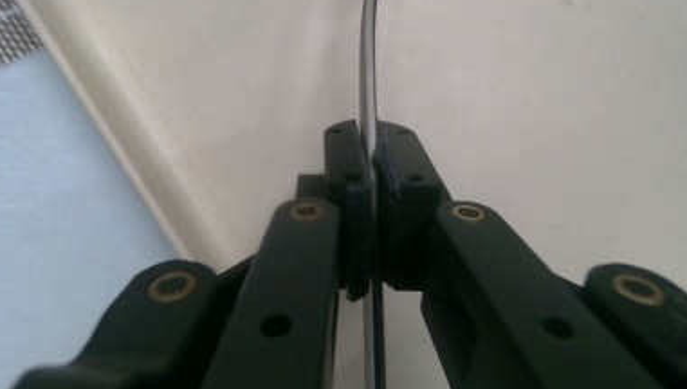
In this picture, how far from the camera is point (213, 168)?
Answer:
11.1 cm
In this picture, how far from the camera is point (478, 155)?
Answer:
12.7 cm
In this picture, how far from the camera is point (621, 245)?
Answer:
13.5 cm
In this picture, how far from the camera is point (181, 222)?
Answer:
10.5 cm
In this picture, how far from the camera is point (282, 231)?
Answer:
7.4 cm
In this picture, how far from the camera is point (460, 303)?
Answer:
7.2 cm
